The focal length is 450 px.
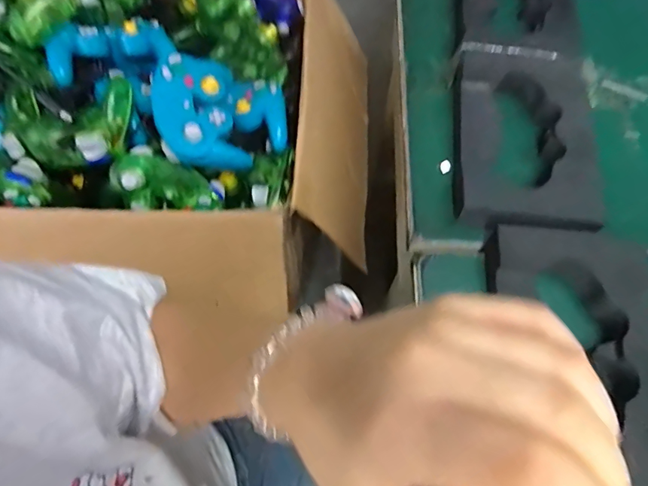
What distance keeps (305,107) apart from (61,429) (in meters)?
0.458

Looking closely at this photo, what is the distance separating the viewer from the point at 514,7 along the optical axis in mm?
528

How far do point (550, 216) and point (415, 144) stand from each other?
151 mm

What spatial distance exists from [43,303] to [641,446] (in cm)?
37.1

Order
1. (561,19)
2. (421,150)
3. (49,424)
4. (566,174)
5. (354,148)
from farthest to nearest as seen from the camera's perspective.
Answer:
(354,148)
(561,19)
(421,150)
(566,174)
(49,424)

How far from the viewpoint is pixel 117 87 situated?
1.653ft

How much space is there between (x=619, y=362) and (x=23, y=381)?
1.221 ft

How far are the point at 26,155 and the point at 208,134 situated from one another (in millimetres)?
194

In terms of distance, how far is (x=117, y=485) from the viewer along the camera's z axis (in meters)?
0.250

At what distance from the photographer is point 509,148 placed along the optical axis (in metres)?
0.430

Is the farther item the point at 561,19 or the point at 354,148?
the point at 354,148

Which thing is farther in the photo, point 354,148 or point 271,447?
point 354,148

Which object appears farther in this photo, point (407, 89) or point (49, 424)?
point (407, 89)

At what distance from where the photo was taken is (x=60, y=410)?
0.577 ft

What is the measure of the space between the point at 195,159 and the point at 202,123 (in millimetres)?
42

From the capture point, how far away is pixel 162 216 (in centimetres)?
47.1

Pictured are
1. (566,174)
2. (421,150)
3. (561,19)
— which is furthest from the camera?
(561,19)

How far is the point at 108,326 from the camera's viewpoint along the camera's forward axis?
23.7cm

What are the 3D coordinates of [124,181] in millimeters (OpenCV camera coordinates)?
(-214, -66, 491)

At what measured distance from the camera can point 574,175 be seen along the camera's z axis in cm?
40.4

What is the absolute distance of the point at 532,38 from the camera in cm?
48.1

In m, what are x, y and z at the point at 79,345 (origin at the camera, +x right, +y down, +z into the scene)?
(-0.117, 0.049, 0.219)

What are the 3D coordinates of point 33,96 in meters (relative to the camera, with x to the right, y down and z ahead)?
(-0.328, -0.166, 0.521)
